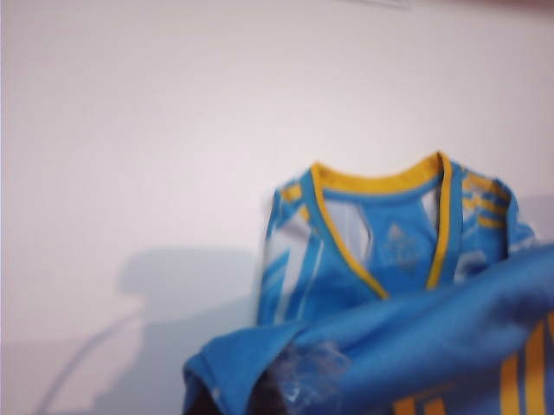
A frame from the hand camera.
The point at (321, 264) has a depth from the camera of 293 millimeters.
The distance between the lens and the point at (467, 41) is 503 millimeters.
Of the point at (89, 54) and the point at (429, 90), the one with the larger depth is the point at (429, 90).
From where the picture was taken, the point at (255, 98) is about 345 millimeters away.
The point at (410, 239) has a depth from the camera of 336 millimeters.
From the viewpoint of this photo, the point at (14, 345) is 215 millimeters away.
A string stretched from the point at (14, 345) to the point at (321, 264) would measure 195 millimeters.
